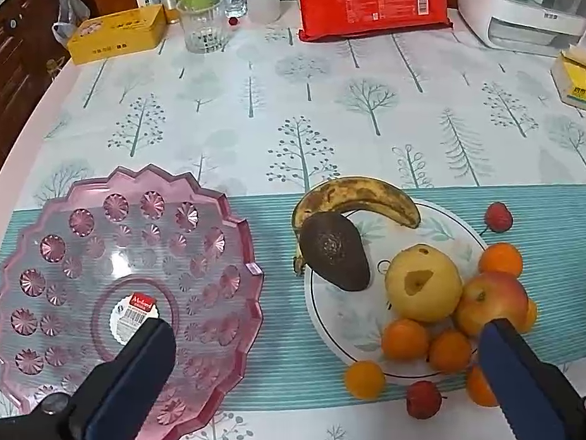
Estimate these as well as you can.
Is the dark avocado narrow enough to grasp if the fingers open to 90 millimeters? yes
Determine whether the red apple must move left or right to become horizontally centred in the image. left
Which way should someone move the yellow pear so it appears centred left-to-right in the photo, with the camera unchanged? left
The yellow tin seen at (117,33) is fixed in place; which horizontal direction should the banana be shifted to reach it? left
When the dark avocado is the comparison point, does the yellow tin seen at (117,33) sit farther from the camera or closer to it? farther
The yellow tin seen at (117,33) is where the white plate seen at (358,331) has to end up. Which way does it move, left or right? left
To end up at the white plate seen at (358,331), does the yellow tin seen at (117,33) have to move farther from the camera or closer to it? closer
